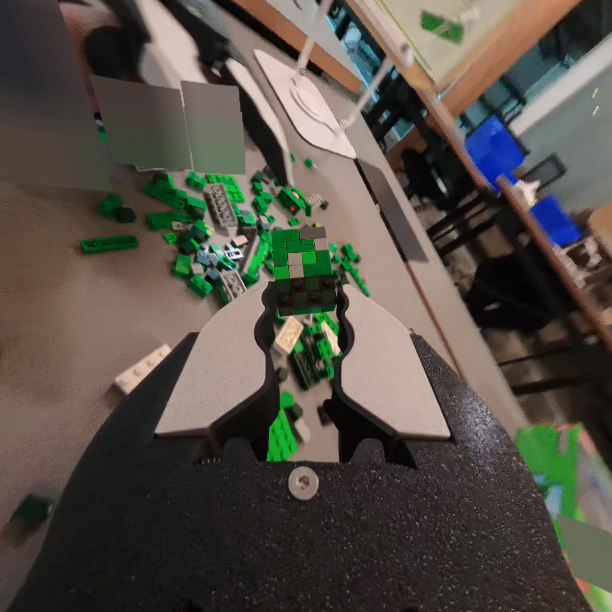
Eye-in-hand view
(1) Is the surface at [551, 115] nearer the camera than the surface at [118, 439] is?
a. Yes
b. No
Solution: b
(2) Is the surface at [354, 313] nearer the camera than the surface at [327, 330] is?
a. No
b. Yes
Solution: b
(3) Is the surface at [9, 207] nearer the camera than the surface at [166, 186] is?
a. No
b. Yes
Solution: b
(4) How far does the surface at [337, 213] lie from the point of view of this shot?
a. 60.5cm
b. 92.6cm
c. 25.8cm
d. 39.5cm
Solution: d
